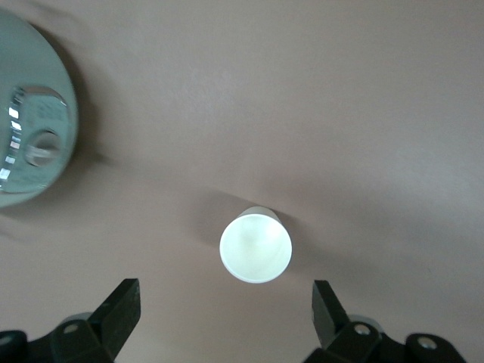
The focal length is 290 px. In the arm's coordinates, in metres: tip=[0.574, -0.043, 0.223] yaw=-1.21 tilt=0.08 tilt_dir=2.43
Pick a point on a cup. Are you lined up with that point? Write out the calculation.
Cup: pixel (262, 252)
Where the gripper would land: (245, 222)
Gap right in the image ≈ 0.019 m
Gap up in the image ≈ -0.034 m
Image right, in the arm's axes = (cos(yaw), sin(yaw)) = (cos(-1.21), sin(-1.21)) = (0.353, -0.936)
Image up, in the arm's axes = (-sin(yaw), cos(yaw)) = (0.936, 0.353)
Move = gap right × image right + gap up × image up = 0.019 × (0.353, -0.936) + (-0.034) × (0.936, 0.353) = (-0.025, -0.030) m
New position = tip + move = (0.574, -0.043) + (-0.025, -0.030) = (0.549, -0.073) m
Length of the move = √((-0.025)² + (-0.030)²) = 0.039 m
Lined up (within 0.02 m)? 0.039 ≥ 0.02, so no
